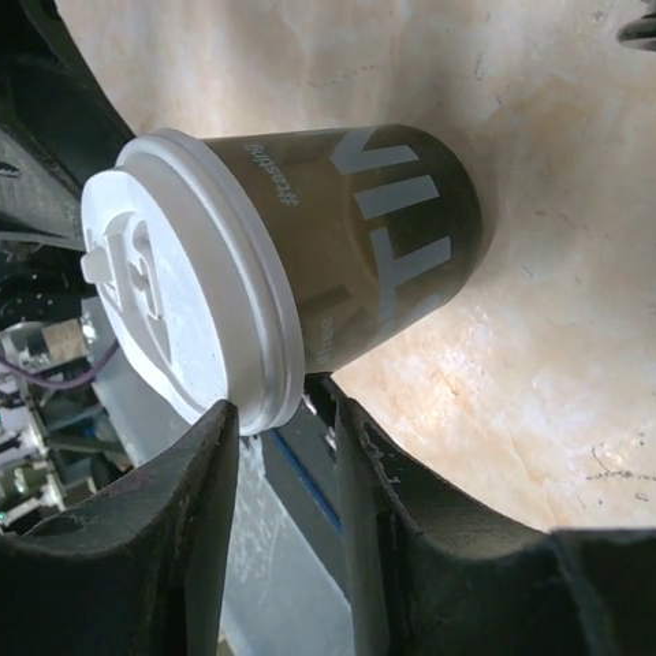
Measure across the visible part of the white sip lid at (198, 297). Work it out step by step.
Actual span ≈ 7.9 cm
Opposite edges: (124, 149), (264, 430)
Apparent span = √((264 - 124)² + (430 - 149)²) = 314 px
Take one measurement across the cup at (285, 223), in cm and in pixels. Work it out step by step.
Actual span ≈ 11.8 cm
Opposite edges: (121, 346), (414, 128)
Apparent span = √((414 - 121)² + (346 - 128)²) = 365 px
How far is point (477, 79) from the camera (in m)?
0.178
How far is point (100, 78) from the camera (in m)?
0.479
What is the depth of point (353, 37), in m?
0.217
